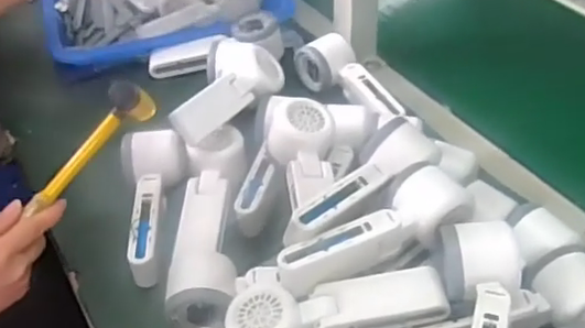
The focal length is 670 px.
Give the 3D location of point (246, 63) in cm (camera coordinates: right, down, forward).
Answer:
(-4.8, -10.5, 69.7)

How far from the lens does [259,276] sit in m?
0.545

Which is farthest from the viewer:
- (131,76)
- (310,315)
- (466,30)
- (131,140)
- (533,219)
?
(466,30)

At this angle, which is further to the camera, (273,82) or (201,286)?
(273,82)

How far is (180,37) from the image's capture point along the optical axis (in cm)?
85.1

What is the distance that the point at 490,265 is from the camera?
49.8 centimetres

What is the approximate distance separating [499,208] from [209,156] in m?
0.270

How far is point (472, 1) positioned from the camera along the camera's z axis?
1016 mm

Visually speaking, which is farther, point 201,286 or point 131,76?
point 131,76

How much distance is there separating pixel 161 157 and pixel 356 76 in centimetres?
23.6

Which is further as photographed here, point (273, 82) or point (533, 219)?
point (273, 82)

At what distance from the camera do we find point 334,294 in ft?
1.717

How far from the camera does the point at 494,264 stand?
1.631ft

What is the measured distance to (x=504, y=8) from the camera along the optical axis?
99.2cm

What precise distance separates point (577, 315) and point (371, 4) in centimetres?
42.6

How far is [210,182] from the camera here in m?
0.634

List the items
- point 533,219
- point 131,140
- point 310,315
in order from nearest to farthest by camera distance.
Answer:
1. point 310,315
2. point 533,219
3. point 131,140

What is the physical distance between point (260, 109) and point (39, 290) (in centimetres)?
38.3

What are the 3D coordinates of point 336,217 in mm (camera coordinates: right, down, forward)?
(35, 42, 526)

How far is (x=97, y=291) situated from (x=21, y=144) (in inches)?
9.06

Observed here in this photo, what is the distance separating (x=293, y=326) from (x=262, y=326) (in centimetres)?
2.3

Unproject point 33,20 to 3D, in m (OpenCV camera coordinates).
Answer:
(-0.349, -0.194, 0.897)

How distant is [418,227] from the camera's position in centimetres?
52.4
